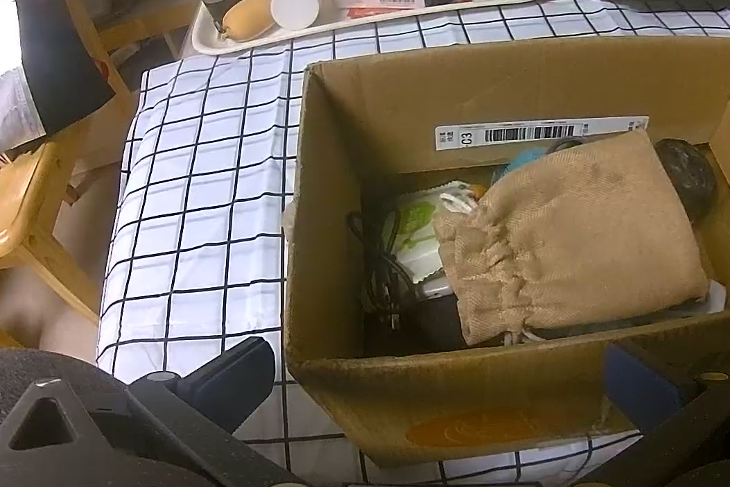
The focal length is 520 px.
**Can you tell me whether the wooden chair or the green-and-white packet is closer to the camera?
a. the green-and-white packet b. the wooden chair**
a

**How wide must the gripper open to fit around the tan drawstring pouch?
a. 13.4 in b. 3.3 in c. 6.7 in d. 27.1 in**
b

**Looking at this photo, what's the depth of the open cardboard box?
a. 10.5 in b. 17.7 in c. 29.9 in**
a

